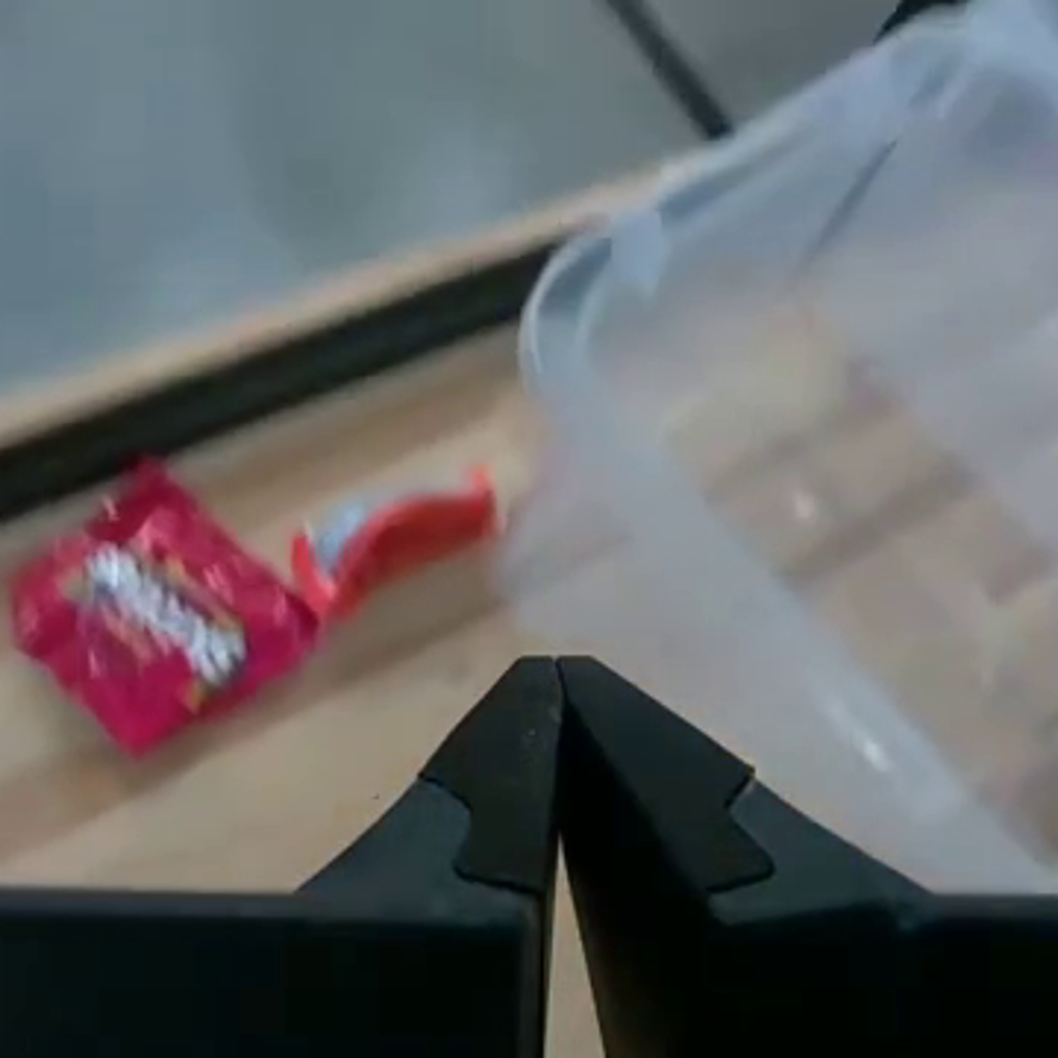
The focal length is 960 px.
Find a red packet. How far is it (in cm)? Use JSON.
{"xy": [163, 621], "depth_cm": 29.0}
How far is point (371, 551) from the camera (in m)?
0.296
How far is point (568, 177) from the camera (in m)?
1.525
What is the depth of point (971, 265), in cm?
42.8
